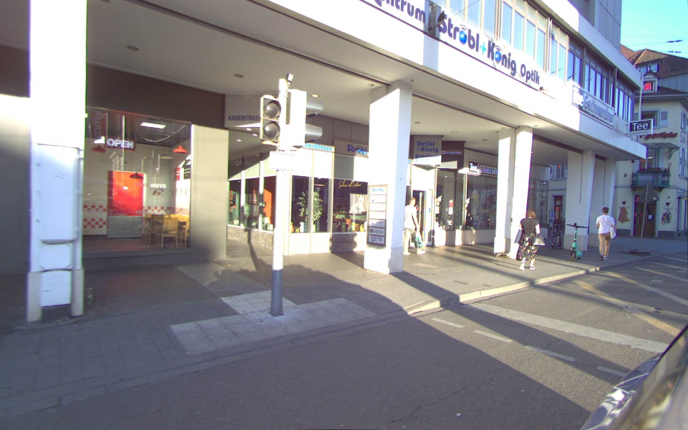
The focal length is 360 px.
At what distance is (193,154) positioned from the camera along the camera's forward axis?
8.57 metres

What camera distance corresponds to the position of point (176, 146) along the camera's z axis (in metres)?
12.2

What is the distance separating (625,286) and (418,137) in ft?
25.6

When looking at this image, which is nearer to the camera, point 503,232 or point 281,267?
point 281,267

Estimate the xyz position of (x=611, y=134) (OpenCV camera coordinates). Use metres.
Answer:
(10.39, -2.80, 13.58)

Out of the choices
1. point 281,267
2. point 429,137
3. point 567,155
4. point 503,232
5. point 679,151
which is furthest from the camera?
point 679,151

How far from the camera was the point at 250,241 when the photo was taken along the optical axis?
12163mm

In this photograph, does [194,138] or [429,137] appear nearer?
[194,138]

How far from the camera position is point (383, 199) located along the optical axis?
26.3 feet

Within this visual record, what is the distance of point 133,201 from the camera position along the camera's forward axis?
12011mm

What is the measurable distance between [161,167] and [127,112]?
5.04 meters

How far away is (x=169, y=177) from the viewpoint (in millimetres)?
12700

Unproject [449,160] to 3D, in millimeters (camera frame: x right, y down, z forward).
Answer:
(4431, -1959, 14283)

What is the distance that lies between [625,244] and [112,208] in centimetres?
2352

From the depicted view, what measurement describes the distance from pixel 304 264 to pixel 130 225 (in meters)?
7.11

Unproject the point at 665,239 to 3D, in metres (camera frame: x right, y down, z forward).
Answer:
(21.24, 1.78, 23.20)

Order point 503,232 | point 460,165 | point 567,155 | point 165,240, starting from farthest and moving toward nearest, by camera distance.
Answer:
point 567,155, point 460,165, point 503,232, point 165,240

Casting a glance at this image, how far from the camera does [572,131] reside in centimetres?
1238

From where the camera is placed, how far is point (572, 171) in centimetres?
1563

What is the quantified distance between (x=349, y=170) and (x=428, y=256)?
143 inches

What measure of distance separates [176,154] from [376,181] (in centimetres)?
760

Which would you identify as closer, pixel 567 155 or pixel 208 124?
pixel 208 124

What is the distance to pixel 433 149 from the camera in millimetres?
13334
